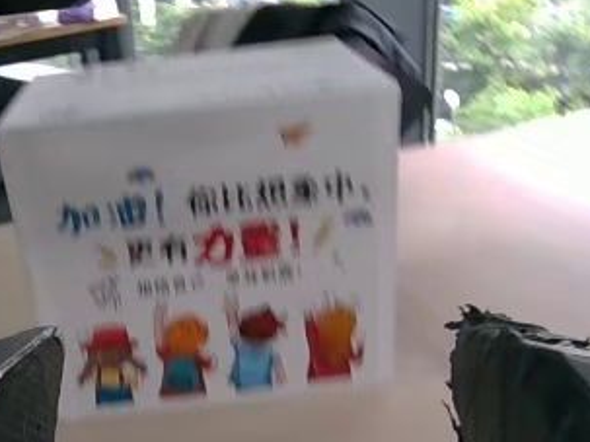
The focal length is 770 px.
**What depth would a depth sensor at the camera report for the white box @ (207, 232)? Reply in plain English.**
I'd estimate 31.8 centimeters.

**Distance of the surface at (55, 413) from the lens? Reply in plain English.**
It's roughly 9.7 centimeters from the lens.

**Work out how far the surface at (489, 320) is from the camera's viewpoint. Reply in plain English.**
Maybe 9.9 centimeters.

